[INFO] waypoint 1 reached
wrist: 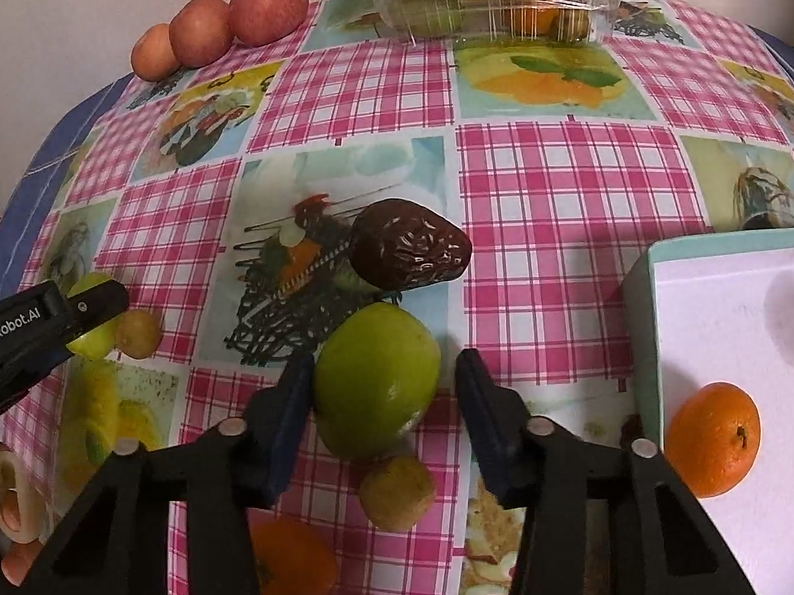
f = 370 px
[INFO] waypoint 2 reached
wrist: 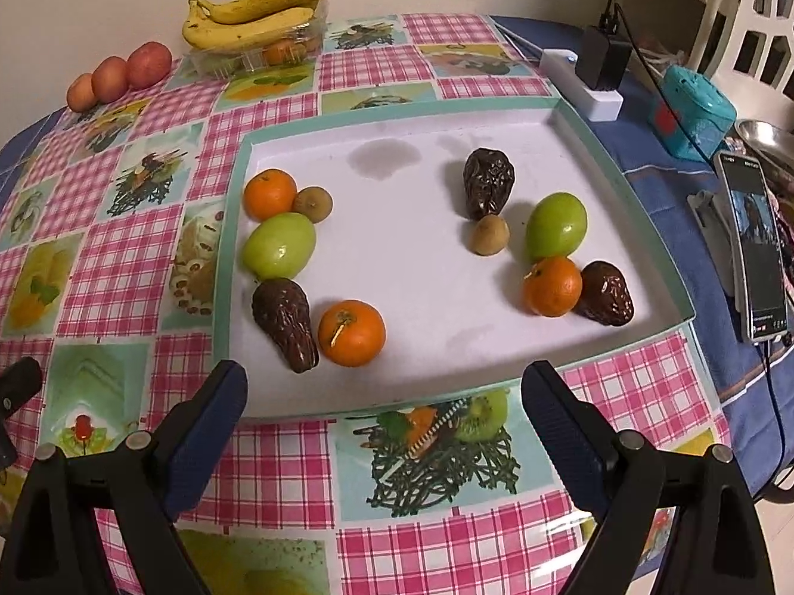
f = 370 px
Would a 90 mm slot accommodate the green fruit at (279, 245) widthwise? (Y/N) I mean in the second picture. Y.
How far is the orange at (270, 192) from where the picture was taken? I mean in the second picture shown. 235 mm.
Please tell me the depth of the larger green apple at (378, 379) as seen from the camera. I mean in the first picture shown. 98 mm.
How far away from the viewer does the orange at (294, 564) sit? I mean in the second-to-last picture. 81 mm.
